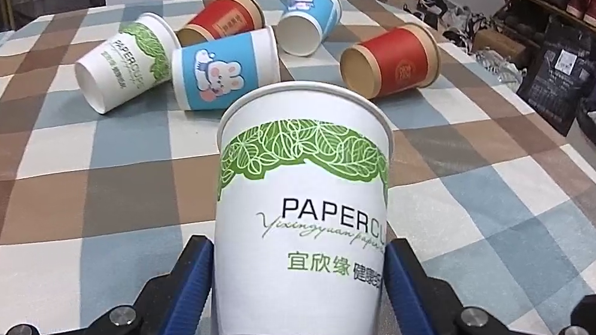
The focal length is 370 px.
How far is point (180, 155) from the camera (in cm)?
26.6
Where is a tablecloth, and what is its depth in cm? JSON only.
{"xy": [9, 204], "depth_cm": 20.1}
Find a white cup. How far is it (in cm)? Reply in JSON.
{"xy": [302, 216], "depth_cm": 9.9}
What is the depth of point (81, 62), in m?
0.262
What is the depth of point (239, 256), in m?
0.098
